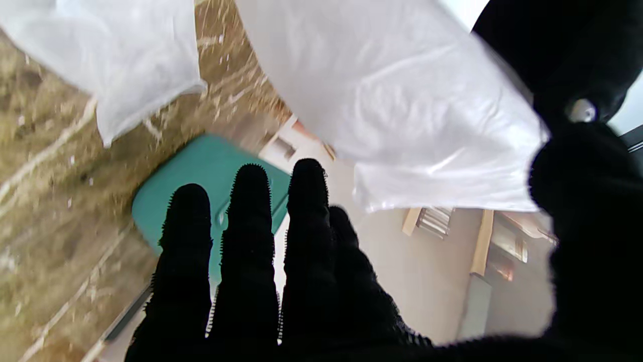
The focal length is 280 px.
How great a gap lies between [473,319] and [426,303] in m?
0.124

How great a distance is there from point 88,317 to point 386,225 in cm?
63.3

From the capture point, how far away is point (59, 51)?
0.158m

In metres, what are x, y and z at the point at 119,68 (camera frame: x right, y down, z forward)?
(-0.142, -0.082, 0.200)

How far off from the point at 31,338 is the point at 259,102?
1.361 ft

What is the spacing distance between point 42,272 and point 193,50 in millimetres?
248

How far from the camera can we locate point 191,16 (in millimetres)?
233

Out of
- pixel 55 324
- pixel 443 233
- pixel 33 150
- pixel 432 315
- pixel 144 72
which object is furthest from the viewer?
pixel 443 233

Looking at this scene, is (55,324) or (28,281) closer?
(28,281)

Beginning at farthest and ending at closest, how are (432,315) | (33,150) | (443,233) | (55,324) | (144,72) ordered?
(443,233)
(432,315)
(55,324)
(144,72)
(33,150)

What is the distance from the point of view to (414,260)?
713 millimetres

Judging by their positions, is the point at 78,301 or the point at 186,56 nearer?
the point at 186,56

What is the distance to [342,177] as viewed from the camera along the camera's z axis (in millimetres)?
796

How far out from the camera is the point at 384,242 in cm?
72.1

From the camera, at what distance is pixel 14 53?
14.1cm

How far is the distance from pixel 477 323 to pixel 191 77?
2.626 feet

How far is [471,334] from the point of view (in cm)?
65.4

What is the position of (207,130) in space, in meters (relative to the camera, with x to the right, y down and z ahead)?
(-0.143, -0.067, 0.374)

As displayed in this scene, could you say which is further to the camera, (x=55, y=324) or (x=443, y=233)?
(x=443, y=233)

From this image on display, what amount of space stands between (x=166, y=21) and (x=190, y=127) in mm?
137

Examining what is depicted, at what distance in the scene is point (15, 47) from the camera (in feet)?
0.460

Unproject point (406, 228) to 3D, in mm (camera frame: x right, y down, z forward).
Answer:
(257, 132, 753)

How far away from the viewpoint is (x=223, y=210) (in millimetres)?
297
